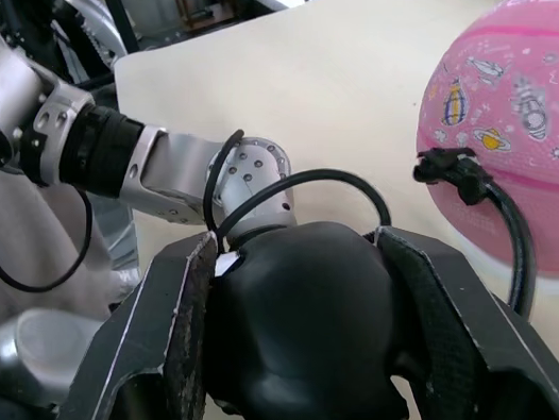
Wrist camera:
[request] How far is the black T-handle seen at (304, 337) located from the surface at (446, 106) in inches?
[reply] 8.3 inches
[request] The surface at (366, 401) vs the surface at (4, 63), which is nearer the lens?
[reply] The surface at (366, 401)
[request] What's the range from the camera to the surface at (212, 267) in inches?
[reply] 3.6 inches
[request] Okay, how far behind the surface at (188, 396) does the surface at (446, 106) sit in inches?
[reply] 6.9 inches
